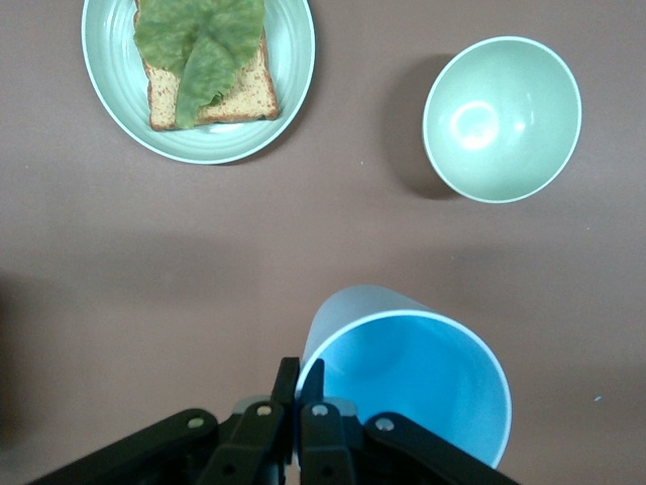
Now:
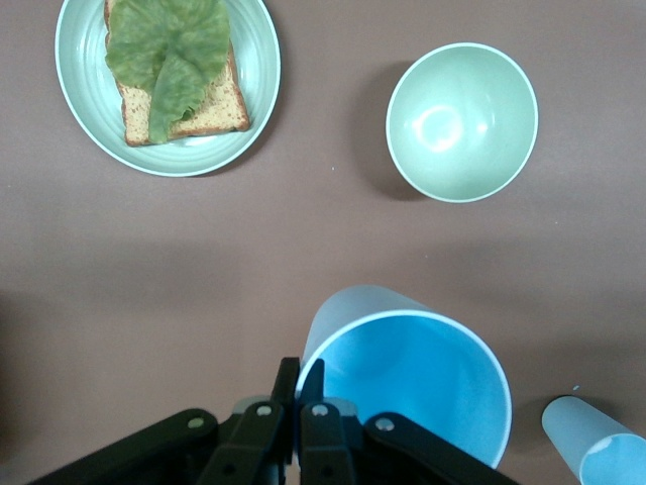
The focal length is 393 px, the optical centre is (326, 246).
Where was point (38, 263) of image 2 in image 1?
[53, 247]
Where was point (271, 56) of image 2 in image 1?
[304, 42]
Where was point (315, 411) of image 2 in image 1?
on the gripper
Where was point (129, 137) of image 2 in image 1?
[154, 121]
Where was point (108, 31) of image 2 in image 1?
[137, 9]
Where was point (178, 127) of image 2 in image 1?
[205, 113]
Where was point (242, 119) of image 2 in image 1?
[272, 107]
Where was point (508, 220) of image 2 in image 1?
[538, 224]
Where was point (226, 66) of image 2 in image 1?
[258, 51]
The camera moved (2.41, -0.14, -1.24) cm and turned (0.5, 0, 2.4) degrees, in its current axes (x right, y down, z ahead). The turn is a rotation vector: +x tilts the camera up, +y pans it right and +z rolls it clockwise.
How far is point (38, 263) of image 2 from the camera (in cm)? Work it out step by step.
Same point in image 1: (53, 247)
Lens distortion: small
Corrected for the turn = (53, 247) rotated by (-0.5, 0, -2.4) degrees = (53, 262)
Shift in x = 53 − 38 = 15 px
Pixels from centre = 53 − 326 = -273 px
Depth = (focal length × move right − pixels from centre × move ahead) / shift = (393 × 2.41 − (-273) × (-1.24)) / 15 = (947.13 − 338.52) / 15 = 608.61 / 15 = 40.6 cm
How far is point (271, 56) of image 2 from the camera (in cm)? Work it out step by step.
Same point in image 1: (304, 42)
Lens distortion: small
Corrected for the turn = (304, 42) rotated by (-0.5, 0, -2.4) degrees = (296, 47)
Shift in x = 296 − 271 = 25 px
Pixels from centre = 296 − 326 = -30 px
Depth = (focal length × move right − pixels from centre × move ahead) / shift = (393 × 2.41 − (-30) × (-1.24)) / 25 = (947.13 − 37.2) / 25 = 909.93 / 25 = 36.4 cm
